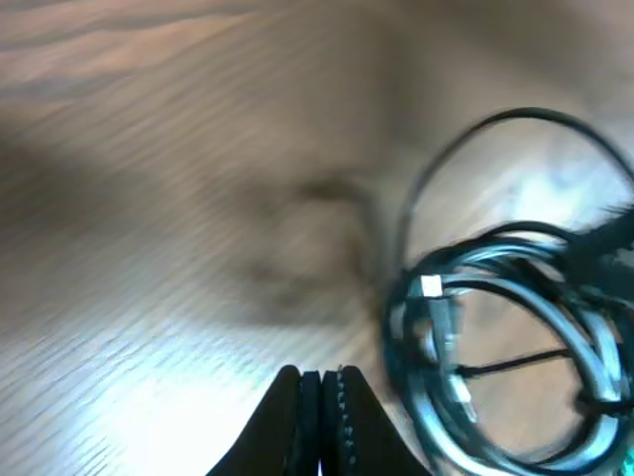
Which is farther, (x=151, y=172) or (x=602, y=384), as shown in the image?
(x=151, y=172)

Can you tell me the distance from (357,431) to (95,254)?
0.457 ft

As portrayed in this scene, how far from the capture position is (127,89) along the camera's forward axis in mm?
179

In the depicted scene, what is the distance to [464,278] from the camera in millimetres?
176

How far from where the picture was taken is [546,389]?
1.028ft

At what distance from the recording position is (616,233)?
0.150 metres

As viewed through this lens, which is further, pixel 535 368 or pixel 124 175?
pixel 535 368

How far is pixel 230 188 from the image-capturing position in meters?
0.199

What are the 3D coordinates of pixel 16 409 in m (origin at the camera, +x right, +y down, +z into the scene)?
(-0.105, 0.060, 0.150)

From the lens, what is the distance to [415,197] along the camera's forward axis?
0.261 m

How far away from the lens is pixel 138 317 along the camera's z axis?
0.173m

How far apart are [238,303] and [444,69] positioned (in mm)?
207

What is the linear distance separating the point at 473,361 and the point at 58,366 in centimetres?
23.1

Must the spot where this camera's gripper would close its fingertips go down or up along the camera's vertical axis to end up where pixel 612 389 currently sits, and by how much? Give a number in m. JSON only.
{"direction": "down", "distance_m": 0.021}

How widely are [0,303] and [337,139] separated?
166 mm

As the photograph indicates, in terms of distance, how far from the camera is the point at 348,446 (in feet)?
0.208

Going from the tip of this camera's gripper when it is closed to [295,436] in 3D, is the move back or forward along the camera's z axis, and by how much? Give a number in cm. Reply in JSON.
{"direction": "back", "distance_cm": 2.6}

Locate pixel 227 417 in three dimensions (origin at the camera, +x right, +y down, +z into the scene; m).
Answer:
(-0.039, 0.079, 0.188)

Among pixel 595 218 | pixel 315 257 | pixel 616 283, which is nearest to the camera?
pixel 616 283

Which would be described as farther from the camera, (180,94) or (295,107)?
(295,107)

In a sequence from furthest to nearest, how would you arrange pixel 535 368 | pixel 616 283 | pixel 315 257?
pixel 535 368 → pixel 315 257 → pixel 616 283

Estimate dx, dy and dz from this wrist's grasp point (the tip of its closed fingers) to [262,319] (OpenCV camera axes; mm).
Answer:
(-26, 4, 106)

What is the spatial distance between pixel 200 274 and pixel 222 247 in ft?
0.051

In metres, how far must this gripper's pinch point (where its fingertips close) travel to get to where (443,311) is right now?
0.108

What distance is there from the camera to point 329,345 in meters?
0.219

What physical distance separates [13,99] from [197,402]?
137mm

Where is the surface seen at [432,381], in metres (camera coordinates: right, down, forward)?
(0.054, 0.067, 0.199)
